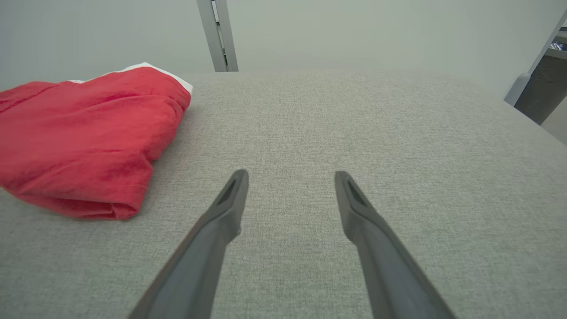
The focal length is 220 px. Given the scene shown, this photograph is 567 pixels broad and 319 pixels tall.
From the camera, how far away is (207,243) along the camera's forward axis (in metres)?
0.069

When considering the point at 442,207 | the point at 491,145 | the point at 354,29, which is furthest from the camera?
the point at 354,29

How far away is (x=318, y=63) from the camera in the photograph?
2.248 feet

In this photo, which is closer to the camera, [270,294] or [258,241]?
[270,294]

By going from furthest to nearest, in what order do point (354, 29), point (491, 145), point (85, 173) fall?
point (354, 29), point (491, 145), point (85, 173)

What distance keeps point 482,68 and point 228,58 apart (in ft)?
2.675

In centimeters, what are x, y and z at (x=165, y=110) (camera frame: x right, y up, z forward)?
(-11.3, 4.6, 20.8)

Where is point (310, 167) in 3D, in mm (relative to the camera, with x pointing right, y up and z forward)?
(26, -9, 204)

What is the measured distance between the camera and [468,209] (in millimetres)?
171

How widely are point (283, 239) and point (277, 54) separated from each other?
0.638 metres

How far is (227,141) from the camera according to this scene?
0.234 m

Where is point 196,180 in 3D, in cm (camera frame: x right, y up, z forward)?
(-7.8, -2.0, 19.8)

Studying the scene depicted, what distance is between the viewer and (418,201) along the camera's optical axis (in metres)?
0.177

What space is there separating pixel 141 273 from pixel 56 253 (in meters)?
0.076

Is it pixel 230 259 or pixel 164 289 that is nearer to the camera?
pixel 164 289

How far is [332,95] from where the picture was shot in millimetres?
304

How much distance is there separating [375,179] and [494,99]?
27.9 cm

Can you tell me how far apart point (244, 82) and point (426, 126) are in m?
0.267

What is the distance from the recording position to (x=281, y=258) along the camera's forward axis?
0.493 ft

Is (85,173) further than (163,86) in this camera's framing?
No

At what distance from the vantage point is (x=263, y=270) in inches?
5.75

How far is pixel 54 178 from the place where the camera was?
0.143 m

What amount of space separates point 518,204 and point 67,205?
1.193 feet
